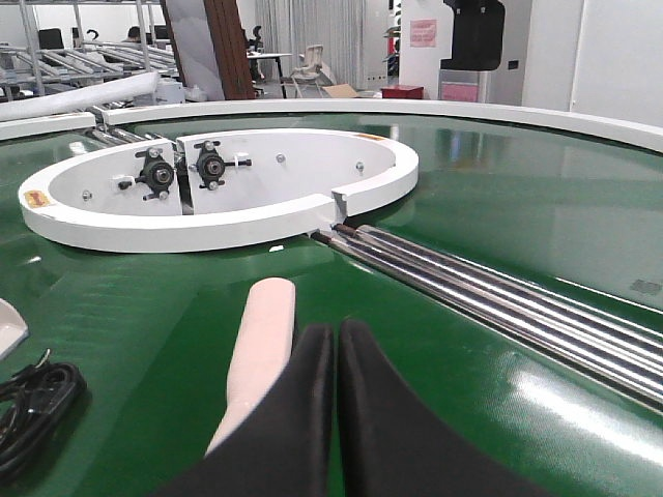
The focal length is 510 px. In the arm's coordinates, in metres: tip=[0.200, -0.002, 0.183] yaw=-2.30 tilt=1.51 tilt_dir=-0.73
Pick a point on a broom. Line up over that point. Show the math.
Broom: pixel (261, 353)
Spot straight below the gripper: below the image
Gap right in the image ≈ -0.046 m
Gap up in the image ≈ 0.168 m
Image right, in the arm's axes = (cos(yaw), sin(yaw)) = (cos(-2.30), sin(-2.30)) = (-0.666, -0.746)
Image up, in the arm's axes = (-sin(yaw), cos(yaw)) = (0.746, -0.666)
Move = gap right · image right + gap up · image up = -0.046 · (-0.666, -0.746) + 0.168 · (0.746, -0.666) = (0.156, -0.078) m
Target = tip + move = (0.200, -0.002) + (0.156, -0.078) = (0.356, -0.080) m
Distance to move = √(0.156² + (-0.078)²) = 0.174 m
Lined up before moving (within 0.02 m)? 0.174 ≥ 0.02, so no
